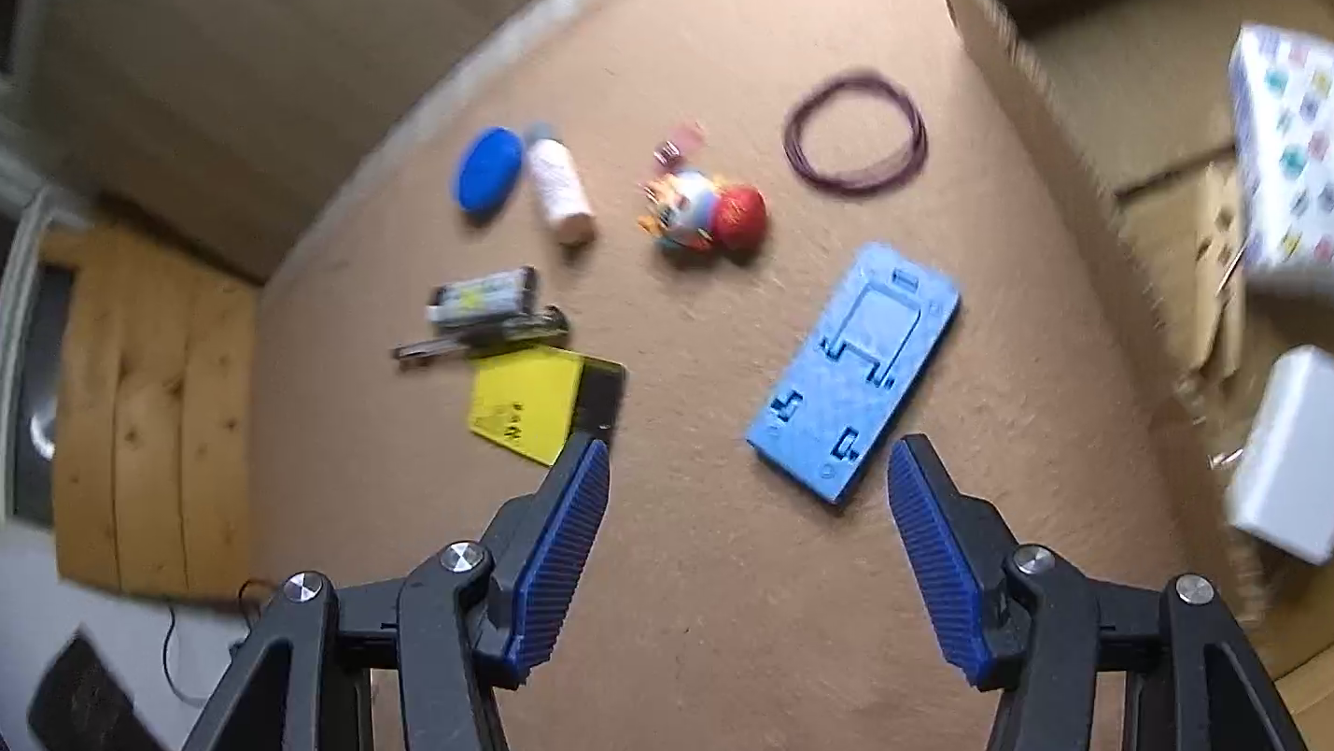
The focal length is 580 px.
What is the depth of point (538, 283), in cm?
25.6
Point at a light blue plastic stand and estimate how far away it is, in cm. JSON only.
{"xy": [855, 372], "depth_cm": 17.2}
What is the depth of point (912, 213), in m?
0.183
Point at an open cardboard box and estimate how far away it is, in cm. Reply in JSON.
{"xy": [1022, 57], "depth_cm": 11.3}
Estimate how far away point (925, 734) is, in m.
0.134
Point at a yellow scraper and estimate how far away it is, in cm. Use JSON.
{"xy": [541, 394], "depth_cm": 23.6}
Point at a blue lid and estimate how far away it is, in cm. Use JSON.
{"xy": [485, 168], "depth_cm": 28.4}
